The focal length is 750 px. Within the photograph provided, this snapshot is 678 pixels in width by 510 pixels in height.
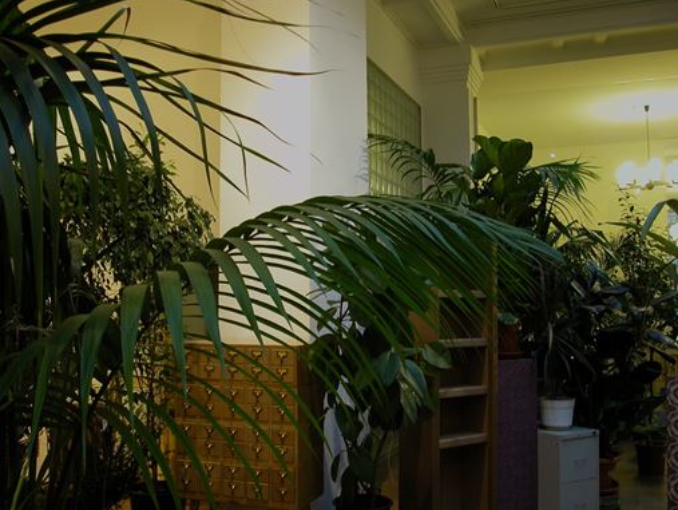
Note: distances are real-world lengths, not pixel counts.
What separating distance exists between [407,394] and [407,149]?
2788 mm

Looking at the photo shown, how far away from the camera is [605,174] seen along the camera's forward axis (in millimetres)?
13377

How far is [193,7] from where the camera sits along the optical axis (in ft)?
18.2

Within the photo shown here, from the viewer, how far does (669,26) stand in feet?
23.7

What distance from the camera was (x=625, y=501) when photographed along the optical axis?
556cm

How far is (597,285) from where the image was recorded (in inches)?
207

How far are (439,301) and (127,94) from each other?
15.7ft

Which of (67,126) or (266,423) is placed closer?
(67,126)

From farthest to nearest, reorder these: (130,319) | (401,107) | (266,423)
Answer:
(401,107), (266,423), (130,319)

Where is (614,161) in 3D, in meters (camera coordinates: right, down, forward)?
(4.79, -1.63, 13.27)

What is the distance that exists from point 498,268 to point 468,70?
6.94 meters

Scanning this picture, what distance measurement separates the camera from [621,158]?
13217mm

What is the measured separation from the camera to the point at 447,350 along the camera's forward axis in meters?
4.25

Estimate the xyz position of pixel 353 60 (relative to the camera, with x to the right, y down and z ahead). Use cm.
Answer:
(10, -132, 512)

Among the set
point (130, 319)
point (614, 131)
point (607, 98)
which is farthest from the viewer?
point (614, 131)

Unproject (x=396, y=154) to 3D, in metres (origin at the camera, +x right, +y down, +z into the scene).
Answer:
(0.52, -0.92, 6.90)

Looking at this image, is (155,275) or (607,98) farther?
(607,98)

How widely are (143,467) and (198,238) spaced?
10.9ft

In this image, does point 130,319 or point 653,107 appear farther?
point 653,107

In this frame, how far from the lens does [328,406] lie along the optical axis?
4.16m

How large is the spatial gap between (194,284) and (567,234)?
15.4 feet

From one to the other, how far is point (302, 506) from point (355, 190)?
212 centimetres

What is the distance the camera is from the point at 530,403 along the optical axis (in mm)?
4749
